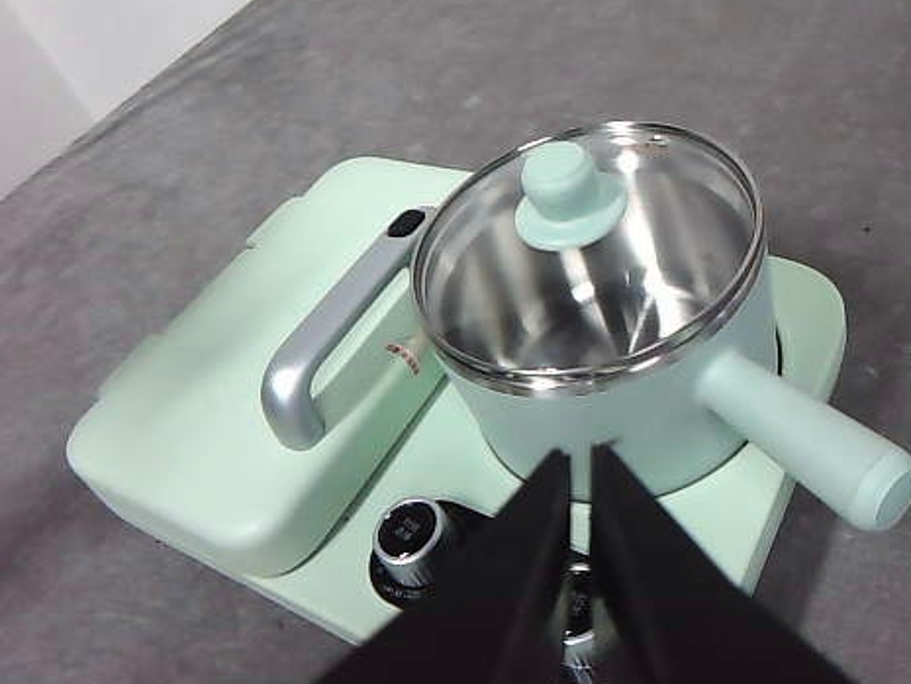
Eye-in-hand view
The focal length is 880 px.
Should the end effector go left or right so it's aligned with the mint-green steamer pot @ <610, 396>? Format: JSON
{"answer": "right"}

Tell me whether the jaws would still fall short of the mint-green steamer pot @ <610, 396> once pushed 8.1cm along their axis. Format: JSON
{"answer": true}

